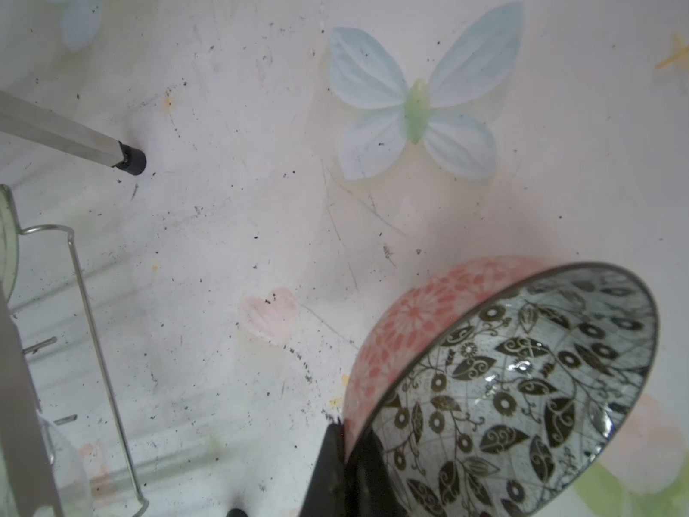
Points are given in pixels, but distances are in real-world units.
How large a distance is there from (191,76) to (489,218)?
0.201 meters

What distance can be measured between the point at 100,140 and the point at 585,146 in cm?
26.2

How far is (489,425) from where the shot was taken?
0.128m

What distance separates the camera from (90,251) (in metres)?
0.206

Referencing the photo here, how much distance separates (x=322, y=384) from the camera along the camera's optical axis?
0.550 ft

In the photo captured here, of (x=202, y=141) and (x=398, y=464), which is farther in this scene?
(x=202, y=141)

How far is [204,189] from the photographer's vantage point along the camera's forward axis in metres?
0.189

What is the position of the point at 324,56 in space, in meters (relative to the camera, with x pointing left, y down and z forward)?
(0.012, -0.110, 0.176)

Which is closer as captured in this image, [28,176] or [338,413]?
[338,413]

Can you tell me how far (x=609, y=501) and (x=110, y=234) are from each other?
32.7 centimetres

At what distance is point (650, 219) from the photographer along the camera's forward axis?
138mm

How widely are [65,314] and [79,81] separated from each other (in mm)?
154

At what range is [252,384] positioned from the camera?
17.7cm

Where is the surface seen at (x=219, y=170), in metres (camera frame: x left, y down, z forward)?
(0.079, -0.051, 0.187)

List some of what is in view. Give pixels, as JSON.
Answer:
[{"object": "patterned bowl", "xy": [517, 380]}]

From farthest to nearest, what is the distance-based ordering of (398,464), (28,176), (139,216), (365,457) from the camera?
(28,176) > (139,216) > (398,464) > (365,457)

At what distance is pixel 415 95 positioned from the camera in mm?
164

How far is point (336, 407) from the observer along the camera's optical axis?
0.165m
